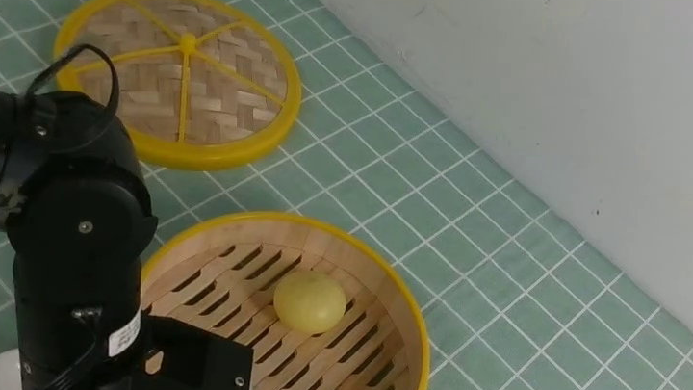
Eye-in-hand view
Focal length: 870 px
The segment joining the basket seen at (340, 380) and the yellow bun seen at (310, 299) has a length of 0.067 metres.
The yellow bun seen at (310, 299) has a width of 0.055 metres.
